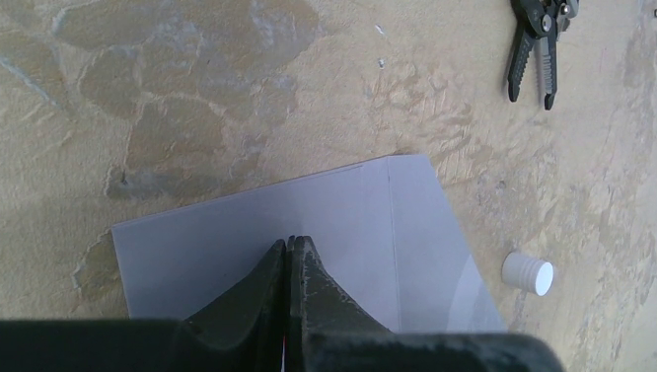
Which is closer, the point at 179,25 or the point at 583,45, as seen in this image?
the point at 179,25

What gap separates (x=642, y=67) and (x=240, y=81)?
0.379 meters

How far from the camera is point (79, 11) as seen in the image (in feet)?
0.343

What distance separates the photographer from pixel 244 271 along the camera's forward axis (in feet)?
0.472

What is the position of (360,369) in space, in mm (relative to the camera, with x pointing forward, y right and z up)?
(33, 2, -14)

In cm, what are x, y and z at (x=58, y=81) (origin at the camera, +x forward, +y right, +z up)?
(10.4, -6.9, 2.7)

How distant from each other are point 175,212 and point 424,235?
11.9cm

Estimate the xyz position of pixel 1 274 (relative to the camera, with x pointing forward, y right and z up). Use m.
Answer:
(0.102, -0.081, -0.022)

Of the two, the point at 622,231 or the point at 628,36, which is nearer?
the point at 628,36

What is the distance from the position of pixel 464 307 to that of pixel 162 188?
17.2 cm

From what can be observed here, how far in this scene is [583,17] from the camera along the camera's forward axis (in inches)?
11.11

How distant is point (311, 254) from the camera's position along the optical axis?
0.435 ft

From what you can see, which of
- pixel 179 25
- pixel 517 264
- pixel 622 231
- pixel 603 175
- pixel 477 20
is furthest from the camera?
pixel 622 231

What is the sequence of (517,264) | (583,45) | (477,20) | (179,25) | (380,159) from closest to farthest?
(179,25) < (380,159) < (477,20) < (517,264) < (583,45)

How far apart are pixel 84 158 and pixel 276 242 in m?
0.066

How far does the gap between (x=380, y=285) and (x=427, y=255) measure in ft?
0.107

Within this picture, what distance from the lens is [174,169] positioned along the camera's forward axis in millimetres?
125

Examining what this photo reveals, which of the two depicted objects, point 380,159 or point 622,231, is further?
point 622,231

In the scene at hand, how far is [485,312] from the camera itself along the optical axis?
0.796 feet

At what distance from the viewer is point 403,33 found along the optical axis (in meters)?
0.179

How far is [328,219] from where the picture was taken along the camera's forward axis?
0.164 metres

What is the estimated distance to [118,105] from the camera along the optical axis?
0.114 meters

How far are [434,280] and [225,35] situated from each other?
5.86 inches
